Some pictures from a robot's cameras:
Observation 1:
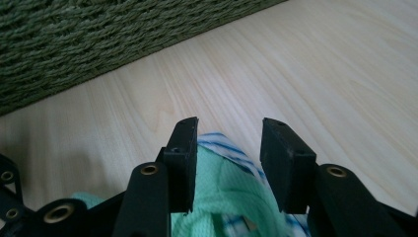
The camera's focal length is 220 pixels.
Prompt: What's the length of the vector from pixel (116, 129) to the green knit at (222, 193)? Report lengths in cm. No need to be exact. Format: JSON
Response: {"answer_cm": 12}

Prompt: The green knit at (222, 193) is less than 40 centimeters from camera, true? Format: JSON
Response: {"answer": true}

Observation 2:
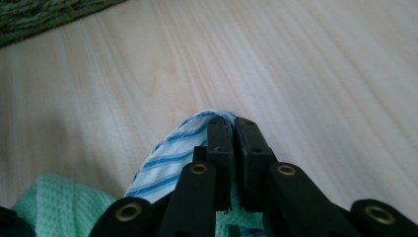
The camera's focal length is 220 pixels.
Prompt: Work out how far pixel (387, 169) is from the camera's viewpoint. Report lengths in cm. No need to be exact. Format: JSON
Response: {"answer_cm": 12}

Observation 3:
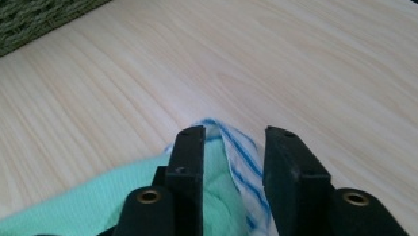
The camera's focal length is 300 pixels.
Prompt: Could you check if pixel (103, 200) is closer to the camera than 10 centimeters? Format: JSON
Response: {"answer": false}

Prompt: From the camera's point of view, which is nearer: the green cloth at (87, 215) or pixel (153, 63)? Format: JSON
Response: {"answer": "green cloth at (87, 215)"}

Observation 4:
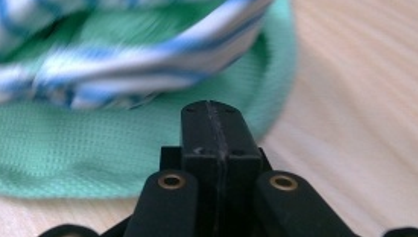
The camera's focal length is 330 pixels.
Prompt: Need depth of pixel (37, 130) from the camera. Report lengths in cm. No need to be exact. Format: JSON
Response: {"answer_cm": 13}

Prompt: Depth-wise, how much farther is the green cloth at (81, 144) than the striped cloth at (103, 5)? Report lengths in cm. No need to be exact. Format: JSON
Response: {"answer_cm": 4}

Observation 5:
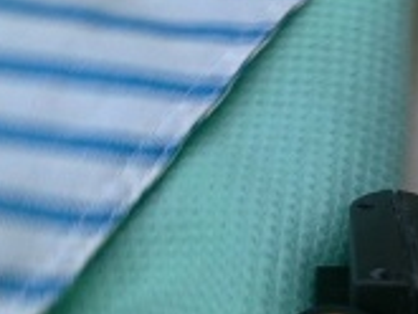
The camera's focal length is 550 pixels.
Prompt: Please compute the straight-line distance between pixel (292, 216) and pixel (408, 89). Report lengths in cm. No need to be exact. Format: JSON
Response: {"answer_cm": 6}

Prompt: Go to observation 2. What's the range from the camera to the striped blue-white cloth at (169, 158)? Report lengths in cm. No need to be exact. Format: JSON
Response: {"answer_cm": 10}

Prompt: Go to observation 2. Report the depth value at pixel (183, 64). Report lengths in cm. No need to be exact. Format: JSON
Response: {"answer_cm": 15}

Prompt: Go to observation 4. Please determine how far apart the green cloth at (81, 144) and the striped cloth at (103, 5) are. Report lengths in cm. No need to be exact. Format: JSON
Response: {"answer_cm": 6}

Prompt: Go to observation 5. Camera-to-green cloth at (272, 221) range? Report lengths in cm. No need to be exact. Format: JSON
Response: {"answer_cm": 10}

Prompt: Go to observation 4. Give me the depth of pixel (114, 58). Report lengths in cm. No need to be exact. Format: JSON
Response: {"answer_cm": 7}

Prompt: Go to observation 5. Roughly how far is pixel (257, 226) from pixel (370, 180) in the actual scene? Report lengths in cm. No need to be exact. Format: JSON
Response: {"answer_cm": 2}

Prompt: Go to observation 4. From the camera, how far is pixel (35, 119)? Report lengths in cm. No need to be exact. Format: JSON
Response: {"answer_cm": 13}

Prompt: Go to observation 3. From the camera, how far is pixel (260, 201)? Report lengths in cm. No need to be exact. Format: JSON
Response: {"answer_cm": 17}

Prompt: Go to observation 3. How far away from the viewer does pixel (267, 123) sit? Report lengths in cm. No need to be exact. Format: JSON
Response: {"answer_cm": 20}

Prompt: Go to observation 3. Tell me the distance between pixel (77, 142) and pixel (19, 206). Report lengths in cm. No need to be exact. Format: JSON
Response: {"answer_cm": 5}

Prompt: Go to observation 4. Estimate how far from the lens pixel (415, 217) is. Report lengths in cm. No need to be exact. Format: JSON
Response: {"answer_cm": 13}

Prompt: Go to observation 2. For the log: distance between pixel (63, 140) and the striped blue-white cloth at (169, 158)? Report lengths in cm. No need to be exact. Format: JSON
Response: {"answer_cm": 8}

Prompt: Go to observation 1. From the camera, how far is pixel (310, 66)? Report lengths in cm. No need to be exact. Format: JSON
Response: {"answer_cm": 21}

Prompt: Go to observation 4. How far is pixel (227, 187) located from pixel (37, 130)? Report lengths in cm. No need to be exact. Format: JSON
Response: {"answer_cm": 10}

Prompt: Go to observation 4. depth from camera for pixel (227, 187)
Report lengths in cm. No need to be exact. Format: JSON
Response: {"answer_cm": 7}

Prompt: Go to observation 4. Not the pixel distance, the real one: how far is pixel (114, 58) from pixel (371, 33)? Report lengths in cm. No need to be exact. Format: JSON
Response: {"answer_cm": 14}

